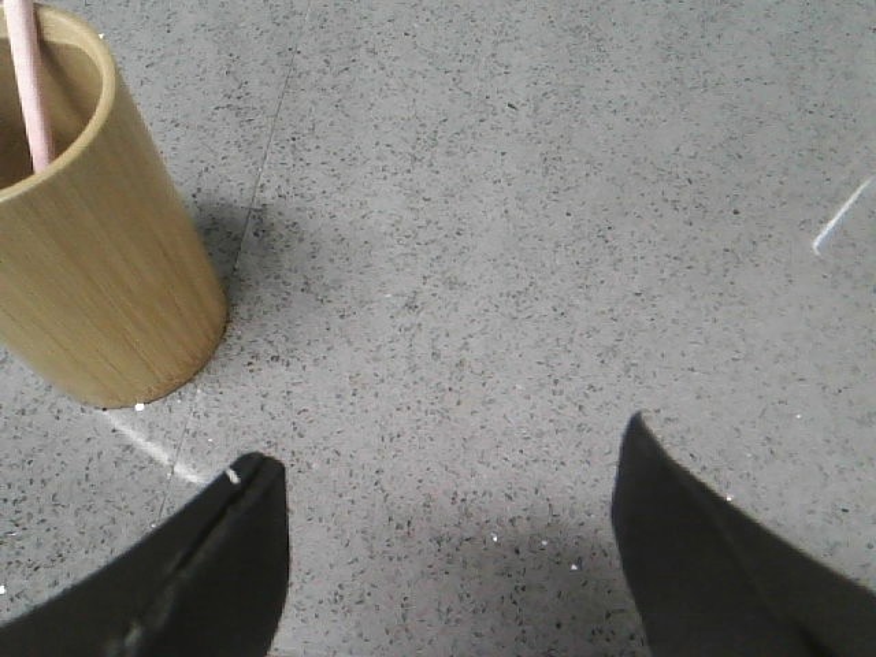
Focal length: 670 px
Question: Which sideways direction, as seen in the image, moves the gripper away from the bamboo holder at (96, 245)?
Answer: right

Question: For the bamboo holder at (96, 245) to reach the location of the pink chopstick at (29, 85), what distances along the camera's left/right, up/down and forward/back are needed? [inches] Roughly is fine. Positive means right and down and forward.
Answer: -1, -2, 0

